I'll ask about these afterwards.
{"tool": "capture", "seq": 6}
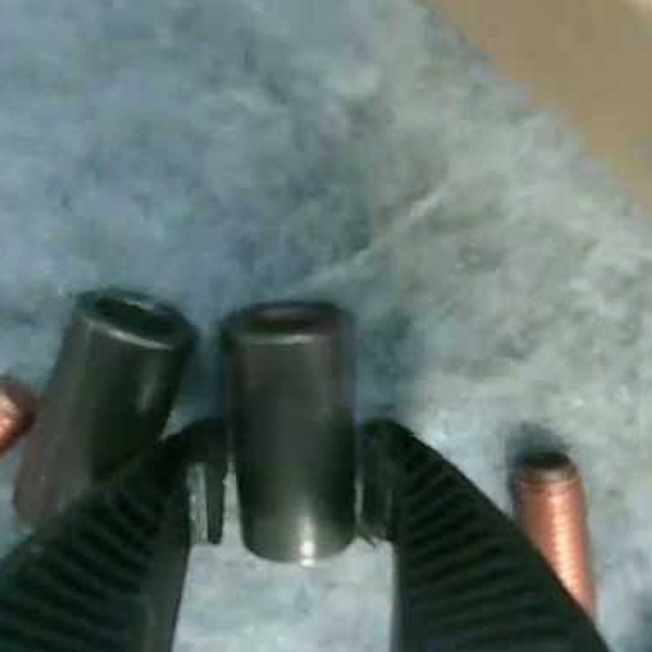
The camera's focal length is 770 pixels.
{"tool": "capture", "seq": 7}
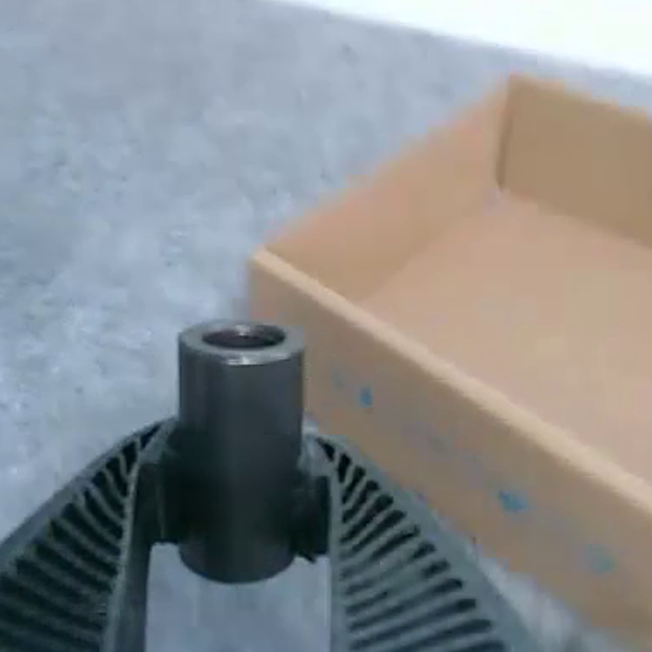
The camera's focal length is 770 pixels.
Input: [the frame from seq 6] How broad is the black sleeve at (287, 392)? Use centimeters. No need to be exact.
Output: Maybe 2 centimetres.
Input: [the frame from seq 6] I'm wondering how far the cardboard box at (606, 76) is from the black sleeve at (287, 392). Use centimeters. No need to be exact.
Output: Best guess: 5 centimetres.
